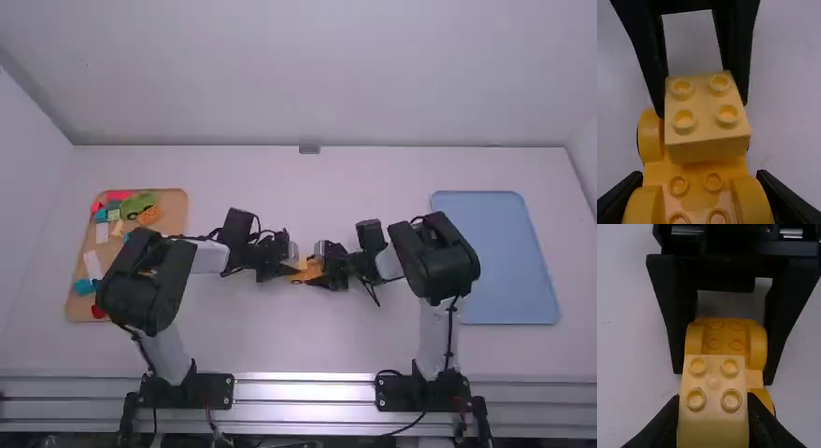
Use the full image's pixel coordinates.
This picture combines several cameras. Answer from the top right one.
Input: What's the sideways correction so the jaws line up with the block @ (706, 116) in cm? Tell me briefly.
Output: Approximately 0.2 centimeters right.
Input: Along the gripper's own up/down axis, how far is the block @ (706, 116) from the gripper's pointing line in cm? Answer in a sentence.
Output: The block @ (706, 116) is 4.1 centimeters up.
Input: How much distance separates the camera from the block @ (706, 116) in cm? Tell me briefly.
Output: Somewhere near 7.1 centimeters.
